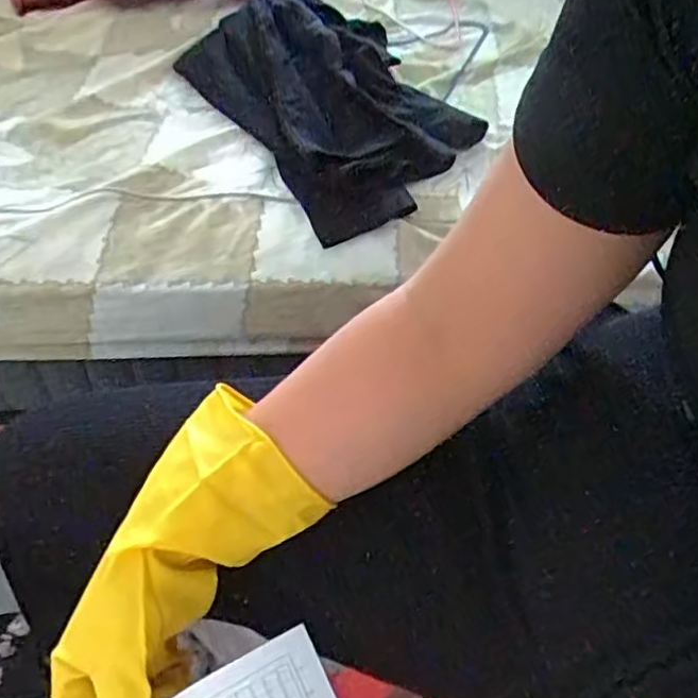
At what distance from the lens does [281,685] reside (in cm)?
40.4

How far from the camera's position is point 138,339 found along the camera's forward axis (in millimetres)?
688

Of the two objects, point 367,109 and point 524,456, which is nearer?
point 524,456

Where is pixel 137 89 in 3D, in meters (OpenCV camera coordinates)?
(-0.252, -0.309, 0.804)

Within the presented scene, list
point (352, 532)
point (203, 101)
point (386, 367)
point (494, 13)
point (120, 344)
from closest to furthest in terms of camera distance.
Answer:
1. point (386, 367)
2. point (352, 532)
3. point (120, 344)
4. point (203, 101)
5. point (494, 13)

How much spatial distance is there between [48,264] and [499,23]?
747mm

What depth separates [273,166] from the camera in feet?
2.461

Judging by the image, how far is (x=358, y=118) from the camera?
73.8 cm

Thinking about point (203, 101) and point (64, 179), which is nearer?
point (64, 179)

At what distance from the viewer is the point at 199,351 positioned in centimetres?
71.1

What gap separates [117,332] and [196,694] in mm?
385

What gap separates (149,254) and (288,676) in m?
0.414

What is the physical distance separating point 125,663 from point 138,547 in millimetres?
62

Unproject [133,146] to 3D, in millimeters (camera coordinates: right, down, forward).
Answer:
(-241, -226, 754)

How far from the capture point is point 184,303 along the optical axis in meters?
0.670

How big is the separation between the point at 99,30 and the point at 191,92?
0.615 ft

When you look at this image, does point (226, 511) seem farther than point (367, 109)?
No

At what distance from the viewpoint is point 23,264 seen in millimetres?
637

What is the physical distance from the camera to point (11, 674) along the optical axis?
0.807m

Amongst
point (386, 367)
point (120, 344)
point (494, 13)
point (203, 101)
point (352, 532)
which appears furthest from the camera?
point (494, 13)

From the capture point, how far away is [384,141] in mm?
732

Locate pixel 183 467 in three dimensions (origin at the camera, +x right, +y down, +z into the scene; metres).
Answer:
(-0.099, 0.071, 0.408)

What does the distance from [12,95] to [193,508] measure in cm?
65.2
